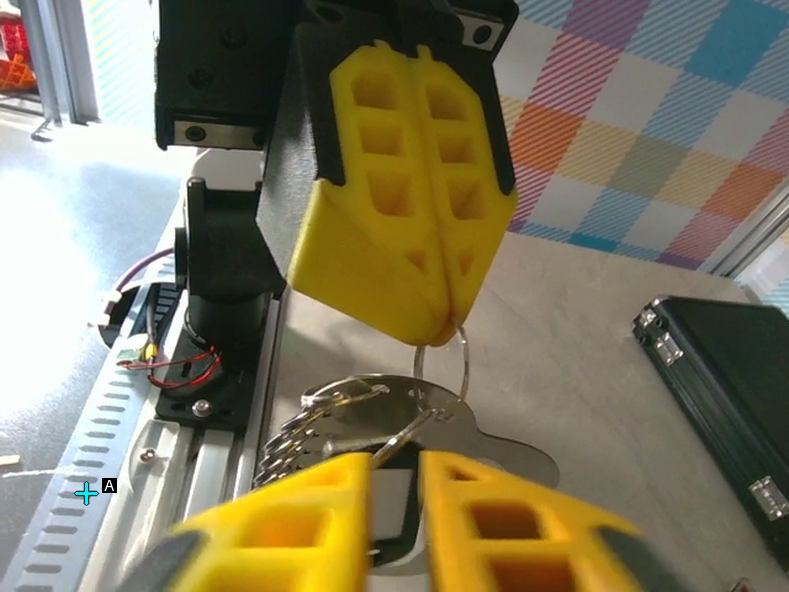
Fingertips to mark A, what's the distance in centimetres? 32
